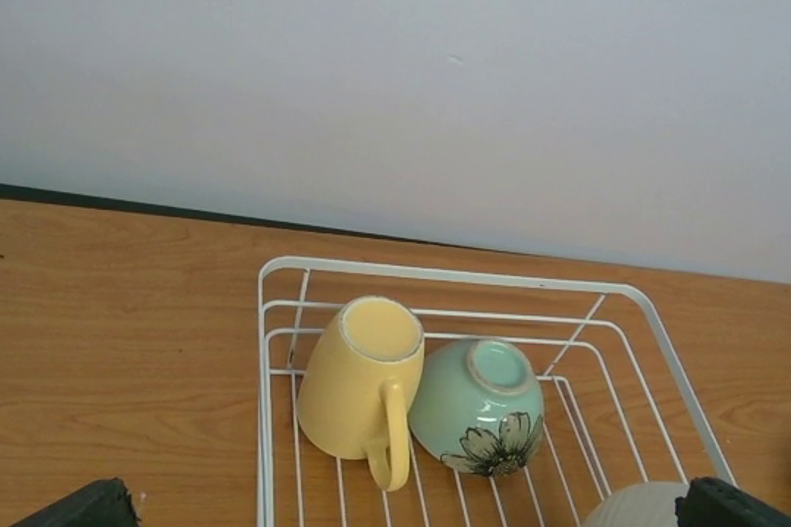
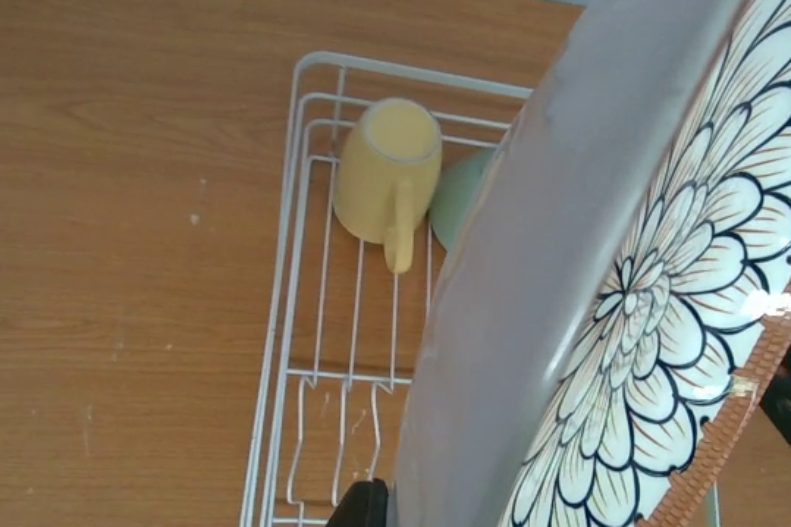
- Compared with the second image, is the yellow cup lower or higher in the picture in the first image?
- lower
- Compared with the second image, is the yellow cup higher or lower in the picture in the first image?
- lower
